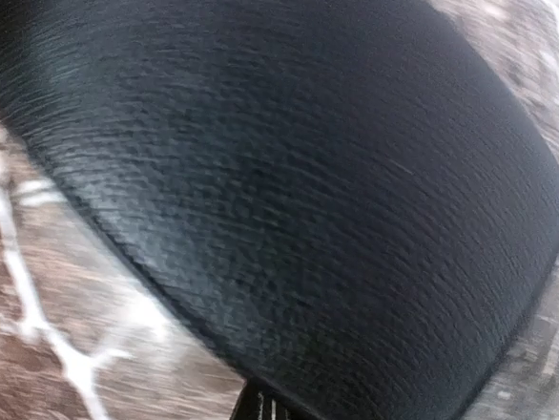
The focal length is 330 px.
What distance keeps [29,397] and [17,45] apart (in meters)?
0.15

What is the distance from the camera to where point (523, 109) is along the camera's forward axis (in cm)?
9.6

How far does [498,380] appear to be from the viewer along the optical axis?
0.10 meters

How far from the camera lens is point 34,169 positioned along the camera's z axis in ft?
0.31

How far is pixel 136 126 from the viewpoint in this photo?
8.9 cm

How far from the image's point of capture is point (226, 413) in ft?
0.34

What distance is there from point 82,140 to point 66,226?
0.100 feet

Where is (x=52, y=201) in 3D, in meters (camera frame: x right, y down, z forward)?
(-0.079, -0.003, 0.096)

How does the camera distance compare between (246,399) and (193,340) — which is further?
(193,340)

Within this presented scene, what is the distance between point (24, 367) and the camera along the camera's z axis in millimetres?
100

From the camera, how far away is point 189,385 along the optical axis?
0.10 meters

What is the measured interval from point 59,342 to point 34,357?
19 mm

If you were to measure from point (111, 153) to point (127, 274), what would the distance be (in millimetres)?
39

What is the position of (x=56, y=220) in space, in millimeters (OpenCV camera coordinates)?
(-78, 3, 96)

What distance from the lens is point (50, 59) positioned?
0.285 feet

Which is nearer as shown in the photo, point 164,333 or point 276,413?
point 276,413

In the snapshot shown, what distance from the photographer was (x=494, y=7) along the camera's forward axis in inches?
3.71

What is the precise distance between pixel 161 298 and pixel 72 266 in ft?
0.12

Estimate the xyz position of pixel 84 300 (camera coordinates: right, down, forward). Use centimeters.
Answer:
(-6.9, 3.2, 9.8)

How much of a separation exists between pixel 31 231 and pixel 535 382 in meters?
0.23

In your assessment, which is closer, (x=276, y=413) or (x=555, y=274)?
(x=276, y=413)
